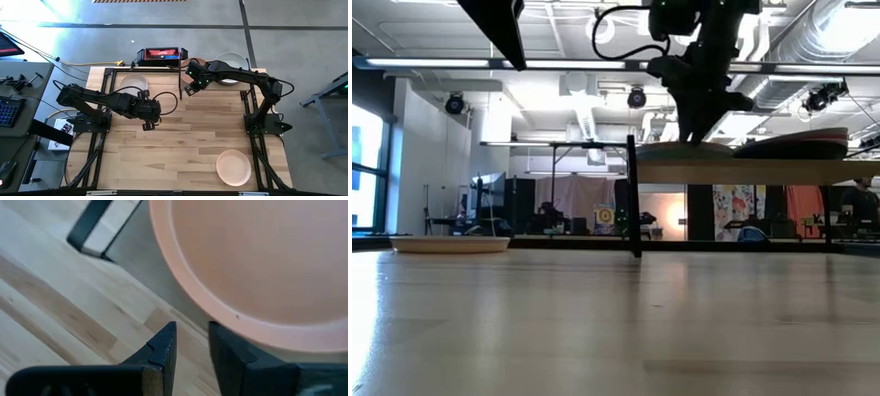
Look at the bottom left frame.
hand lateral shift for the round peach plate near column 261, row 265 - 2 inches to the right.
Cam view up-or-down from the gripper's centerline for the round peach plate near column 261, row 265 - Up.
